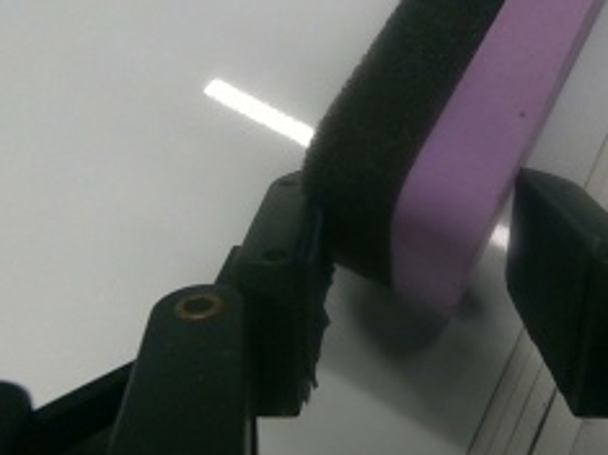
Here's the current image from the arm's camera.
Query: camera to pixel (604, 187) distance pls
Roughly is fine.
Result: Around 0.12 m
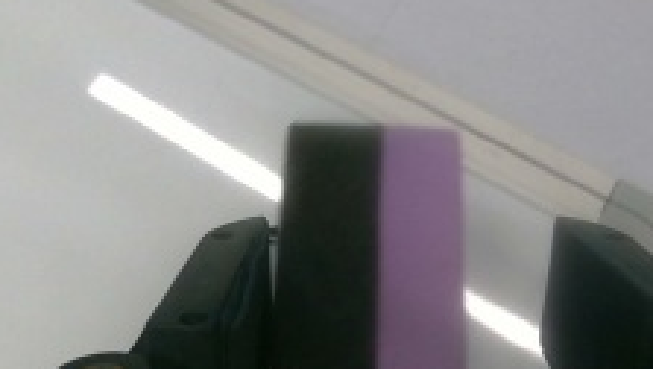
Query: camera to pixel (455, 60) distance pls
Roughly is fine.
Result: Around 0.18 m
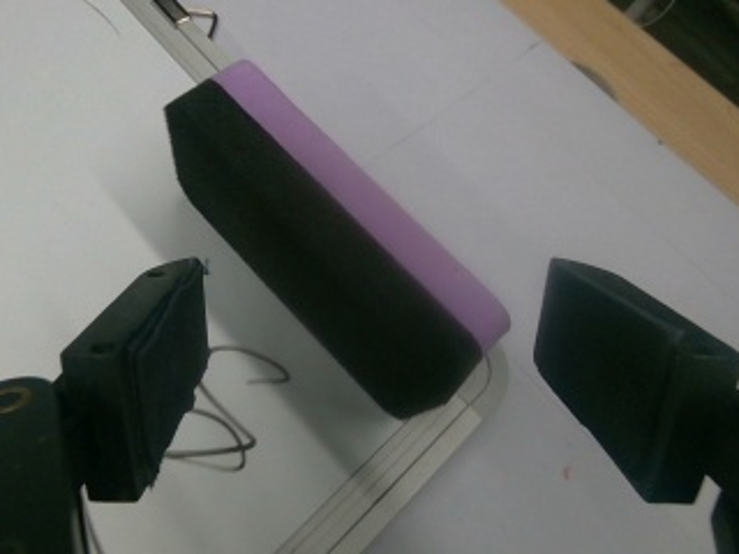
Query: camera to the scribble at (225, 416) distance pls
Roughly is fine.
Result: Around 0.15 m
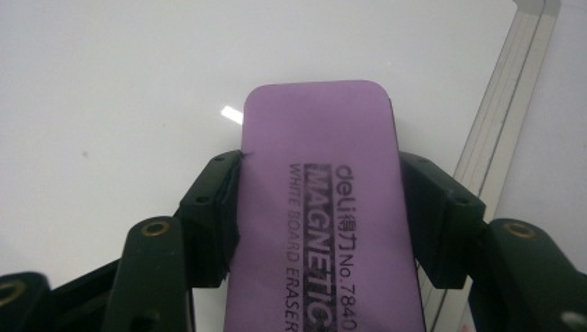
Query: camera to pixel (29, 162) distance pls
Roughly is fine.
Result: Around 0.14 m
